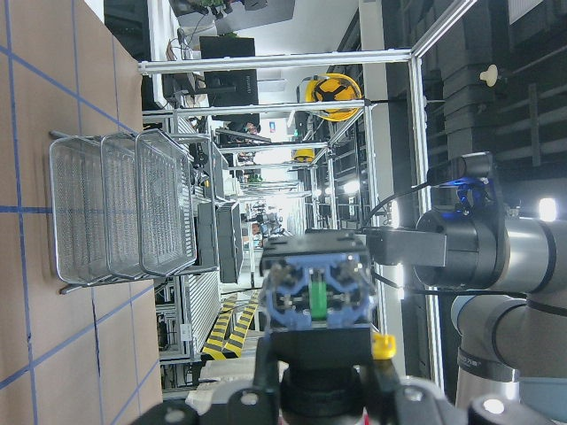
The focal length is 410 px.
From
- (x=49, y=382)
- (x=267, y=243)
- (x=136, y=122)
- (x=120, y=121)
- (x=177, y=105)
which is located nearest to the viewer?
(x=267, y=243)

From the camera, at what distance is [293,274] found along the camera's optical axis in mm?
127

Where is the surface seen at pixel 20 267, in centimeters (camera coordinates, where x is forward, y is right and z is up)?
(61.8, -39.9, -8.1)

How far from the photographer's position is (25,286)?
0.625m

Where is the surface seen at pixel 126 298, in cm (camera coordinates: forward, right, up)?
(106.4, -41.3, -21.9)

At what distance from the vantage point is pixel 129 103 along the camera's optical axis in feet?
3.961

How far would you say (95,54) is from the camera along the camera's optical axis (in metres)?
0.966

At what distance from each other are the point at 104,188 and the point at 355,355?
74.6cm

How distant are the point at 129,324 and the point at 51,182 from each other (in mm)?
511

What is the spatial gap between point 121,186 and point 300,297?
760 millimetres

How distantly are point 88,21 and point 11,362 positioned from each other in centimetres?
74.7

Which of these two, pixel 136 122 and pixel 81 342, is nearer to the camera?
pixel 81 342

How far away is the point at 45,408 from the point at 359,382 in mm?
719

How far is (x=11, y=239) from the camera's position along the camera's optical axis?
1.960ft

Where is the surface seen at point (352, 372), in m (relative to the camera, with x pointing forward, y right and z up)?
(0.127, 0.020, -0.049)

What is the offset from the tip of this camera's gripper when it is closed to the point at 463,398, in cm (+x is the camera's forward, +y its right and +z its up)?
(36.4, 21.5, -17.9)

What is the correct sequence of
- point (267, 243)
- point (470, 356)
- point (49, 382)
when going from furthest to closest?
point (49, 382)
point (470, 356)
point (267, 243)

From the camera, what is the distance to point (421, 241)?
32.6cm

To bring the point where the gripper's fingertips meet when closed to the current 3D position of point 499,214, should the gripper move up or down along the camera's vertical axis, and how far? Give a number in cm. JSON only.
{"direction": "up", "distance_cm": 5.7}

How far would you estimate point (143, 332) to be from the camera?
1.204 m

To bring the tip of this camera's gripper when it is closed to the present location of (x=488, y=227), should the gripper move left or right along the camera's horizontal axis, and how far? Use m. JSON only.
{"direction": "right", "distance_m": 0.169}

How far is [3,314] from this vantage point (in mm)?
568

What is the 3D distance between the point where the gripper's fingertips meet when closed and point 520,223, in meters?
0.299

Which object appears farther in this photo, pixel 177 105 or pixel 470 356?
pixel 177 105

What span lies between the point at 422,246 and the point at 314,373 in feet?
0.734

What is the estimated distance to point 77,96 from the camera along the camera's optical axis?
85.7cm

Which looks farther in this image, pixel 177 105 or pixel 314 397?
pixel 177 105
